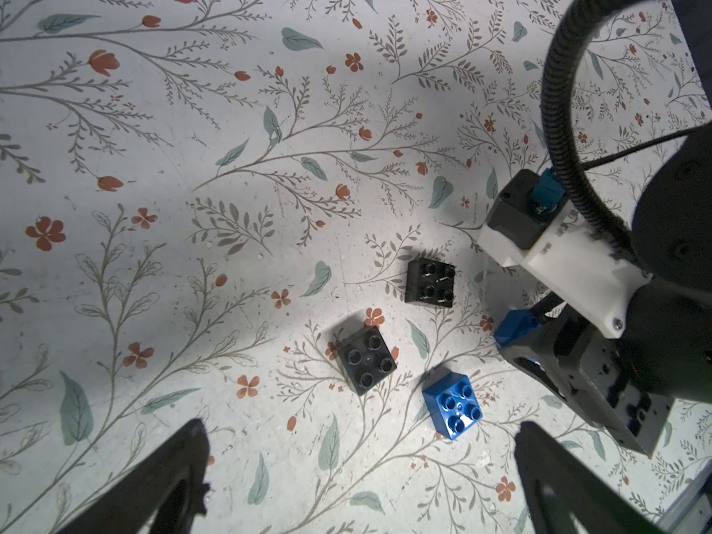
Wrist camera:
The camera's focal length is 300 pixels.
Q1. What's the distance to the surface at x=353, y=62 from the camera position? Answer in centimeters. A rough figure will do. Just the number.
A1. 25

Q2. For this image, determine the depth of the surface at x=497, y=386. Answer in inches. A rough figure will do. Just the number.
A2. 10

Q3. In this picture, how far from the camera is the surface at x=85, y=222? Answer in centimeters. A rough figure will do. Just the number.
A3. 18

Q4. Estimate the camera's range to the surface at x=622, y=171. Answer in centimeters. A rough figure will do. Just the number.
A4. 35

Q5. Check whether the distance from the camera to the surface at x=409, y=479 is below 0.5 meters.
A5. Yes.

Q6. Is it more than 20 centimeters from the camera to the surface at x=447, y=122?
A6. Yes.

